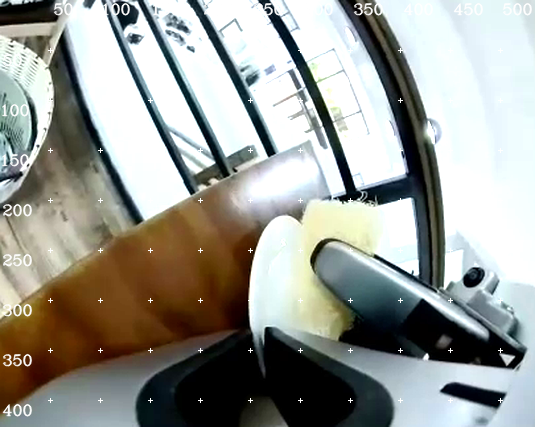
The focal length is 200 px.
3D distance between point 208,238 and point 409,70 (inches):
22
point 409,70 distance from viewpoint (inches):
14
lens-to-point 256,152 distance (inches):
81
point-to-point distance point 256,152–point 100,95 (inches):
62
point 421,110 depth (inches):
15
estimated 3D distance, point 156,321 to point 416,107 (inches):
23
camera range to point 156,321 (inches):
3
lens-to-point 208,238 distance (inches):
4
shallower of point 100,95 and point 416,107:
point 416,107
